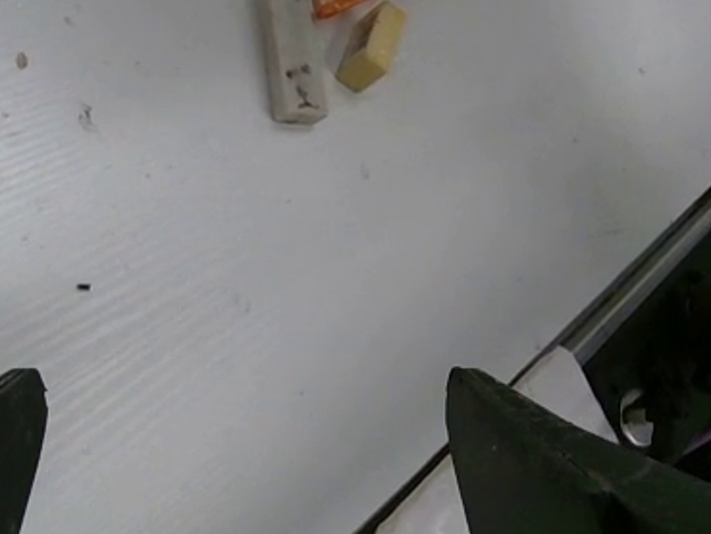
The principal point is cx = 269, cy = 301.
Determine the 3D coordinates of the eraser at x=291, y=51 in the camera frame, defined as x forward, y right, z up, and express them in inches.
(11.8, 0.3, 3.9)

